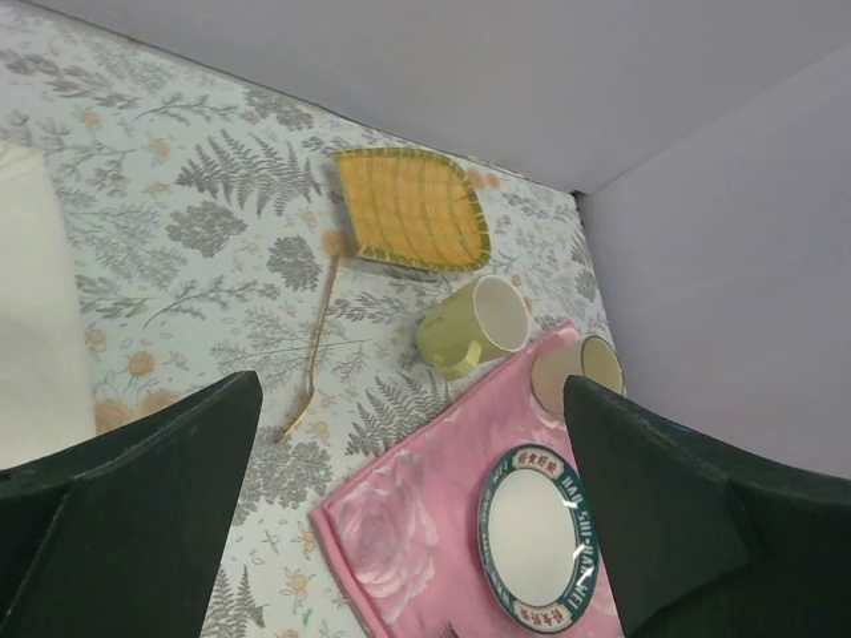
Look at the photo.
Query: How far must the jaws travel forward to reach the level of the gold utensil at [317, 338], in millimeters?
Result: Approximately 238 millimeters.
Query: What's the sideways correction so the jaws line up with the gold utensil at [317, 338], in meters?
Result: Left: 0.097 meters.
